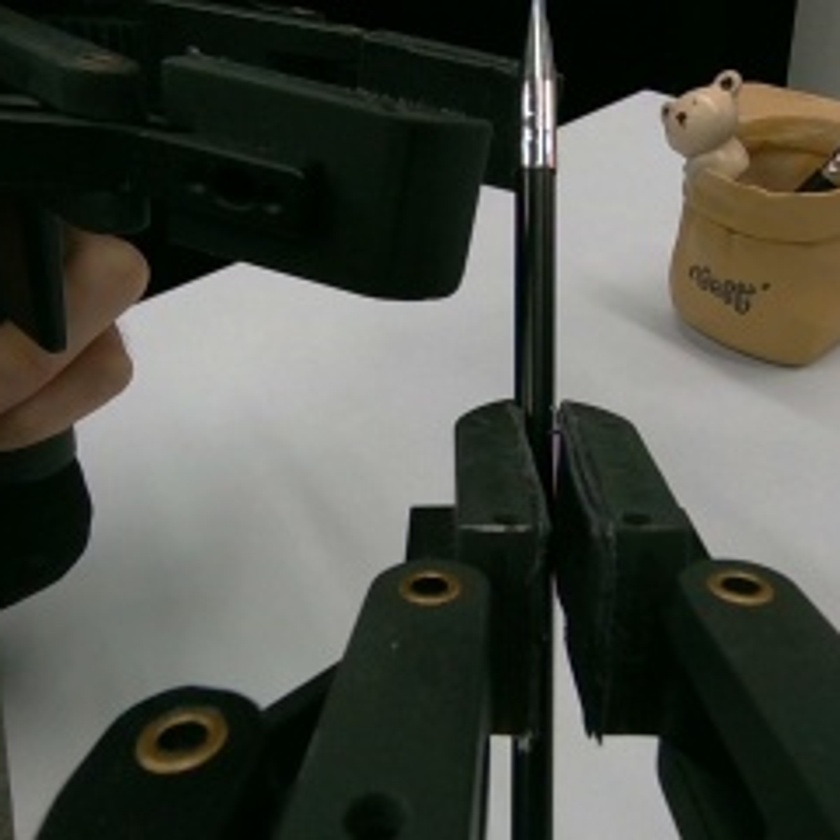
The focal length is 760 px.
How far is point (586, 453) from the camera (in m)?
0.088
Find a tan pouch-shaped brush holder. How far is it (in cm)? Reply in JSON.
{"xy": [778, 250], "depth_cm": 27.9}
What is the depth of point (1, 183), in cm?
8.8
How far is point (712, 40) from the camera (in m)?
1.340
